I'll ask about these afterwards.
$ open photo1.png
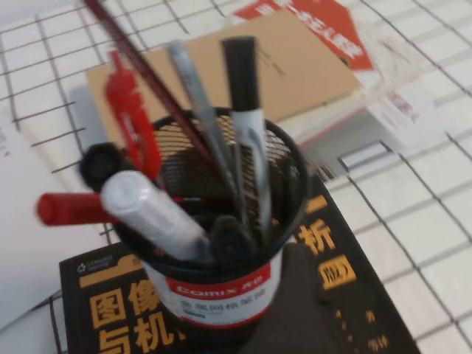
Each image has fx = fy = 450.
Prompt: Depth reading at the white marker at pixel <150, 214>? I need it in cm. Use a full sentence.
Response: The estimated depth of the white marker at pixel <150, 214> from the camera is 13.2 cm.

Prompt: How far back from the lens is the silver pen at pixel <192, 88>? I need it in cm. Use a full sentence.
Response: The camera is separated from the silver pen at pixel <192, 88> by 19.6 cm.

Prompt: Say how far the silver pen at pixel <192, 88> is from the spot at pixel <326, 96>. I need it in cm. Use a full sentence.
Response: The distance of the silver pen at pixel <192, 88> from the spot at pixel <326, 96> is about 18.3 cm.

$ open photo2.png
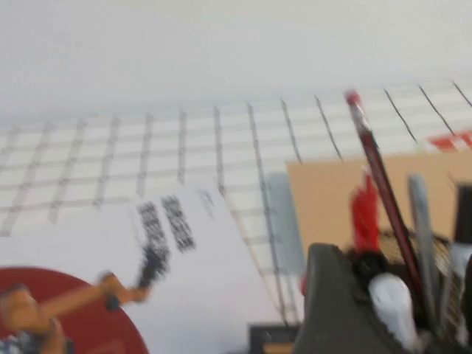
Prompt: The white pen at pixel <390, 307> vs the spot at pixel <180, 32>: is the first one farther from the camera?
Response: no

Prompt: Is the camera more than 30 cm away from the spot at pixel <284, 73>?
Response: yes

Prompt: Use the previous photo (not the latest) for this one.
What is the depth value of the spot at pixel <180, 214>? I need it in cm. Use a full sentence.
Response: The spot at pixel <180, 214> is at a depth of 15.0 cm.

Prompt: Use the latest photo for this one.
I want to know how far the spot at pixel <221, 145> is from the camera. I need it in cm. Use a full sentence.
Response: The z-distance from the camera to the spot at pixel <221, 145> is 55.1 cm.

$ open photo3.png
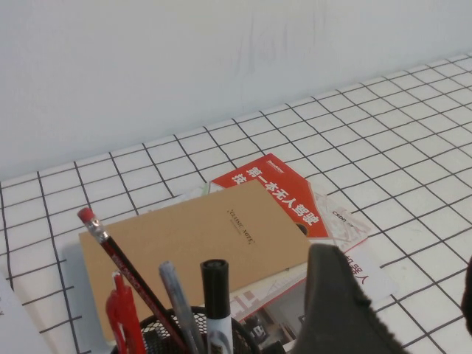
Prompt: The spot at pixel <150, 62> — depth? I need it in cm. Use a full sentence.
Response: Seen from the camera, the spot at pixel <150, 62> lies at a depth of 54.9 cm.

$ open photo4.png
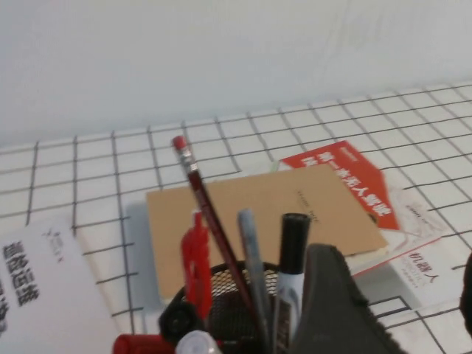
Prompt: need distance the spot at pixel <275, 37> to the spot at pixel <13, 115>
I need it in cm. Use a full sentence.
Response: The 3D distance between the spot at pixel <275, 37> and the spot at pixel <13, 115> comes to 33.5 cm.

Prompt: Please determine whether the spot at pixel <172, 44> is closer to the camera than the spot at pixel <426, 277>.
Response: no

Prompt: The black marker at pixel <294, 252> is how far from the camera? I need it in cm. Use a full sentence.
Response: The range from the camera to the black marker at pixel <294, 252> is 22.4 cm.

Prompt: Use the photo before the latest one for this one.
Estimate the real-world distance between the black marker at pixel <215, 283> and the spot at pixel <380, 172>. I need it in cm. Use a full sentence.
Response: A straight line from the black marker at pixel <215, 283> to the spot at pixel <380, 172> would be 37.5 cm long.

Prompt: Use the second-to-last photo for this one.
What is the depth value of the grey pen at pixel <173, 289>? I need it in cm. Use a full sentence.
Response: The grey pen at pixel <173, 289> lies at roughly 25.0 cm from the camera.

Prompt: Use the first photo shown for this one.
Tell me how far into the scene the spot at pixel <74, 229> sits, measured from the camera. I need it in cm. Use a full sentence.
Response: The image puts the spot at pixel <74, 229> at a depth of 32.5 cm.

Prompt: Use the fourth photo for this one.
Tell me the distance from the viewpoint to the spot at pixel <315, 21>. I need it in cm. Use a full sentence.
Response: The spot at pixel <315, 21> lies at roughly 56.8 cm from the camera.

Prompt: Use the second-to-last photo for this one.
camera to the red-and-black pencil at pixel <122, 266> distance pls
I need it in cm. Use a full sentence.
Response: Looking through the camera, the red-and-black pencil at pixel <122, 266> is about 24.2 cm away.

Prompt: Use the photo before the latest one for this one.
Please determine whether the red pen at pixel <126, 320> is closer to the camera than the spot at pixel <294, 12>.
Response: yes

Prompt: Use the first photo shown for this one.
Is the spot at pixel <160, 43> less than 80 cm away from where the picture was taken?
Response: yes

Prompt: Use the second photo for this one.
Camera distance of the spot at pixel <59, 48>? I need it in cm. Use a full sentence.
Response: Measured from the camera, the spot at pixel <59, 48> is 56.2 cm away.

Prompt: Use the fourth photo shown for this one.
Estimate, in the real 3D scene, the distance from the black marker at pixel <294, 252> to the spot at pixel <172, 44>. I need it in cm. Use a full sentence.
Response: The Euclidean distance from the black marker at pixel <294, 252> to the spot at pixel <172, 44> measures 38.5 cm.

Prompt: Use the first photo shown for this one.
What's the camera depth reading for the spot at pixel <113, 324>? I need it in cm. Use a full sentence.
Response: The scene depth at the spot at pixel <113, 324> is 25.1 cm.

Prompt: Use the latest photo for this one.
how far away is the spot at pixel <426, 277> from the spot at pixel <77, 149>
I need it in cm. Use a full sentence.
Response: Measured point to point, the spot at pixel <77, 149> and the spot at pixel <426, 277> are 41.6 cm apart.

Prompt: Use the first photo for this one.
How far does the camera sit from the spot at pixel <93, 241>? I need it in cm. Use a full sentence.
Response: The distance from the camera to the spot at pixel <93, 241> is 31.7 cm.

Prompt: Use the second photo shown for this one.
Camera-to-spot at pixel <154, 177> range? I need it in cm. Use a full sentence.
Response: The range from the camera to the spot at pixel <154, 177> is 51.7 cm.

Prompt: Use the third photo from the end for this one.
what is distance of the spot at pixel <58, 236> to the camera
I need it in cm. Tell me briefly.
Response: The depth of the spot at pixel <58, 236> is 46.1 cm.

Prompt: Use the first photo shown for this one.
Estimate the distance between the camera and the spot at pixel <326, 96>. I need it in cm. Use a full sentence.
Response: Looking through the camera, the spot at pixel <326, 96> is about 35.2 cm away.

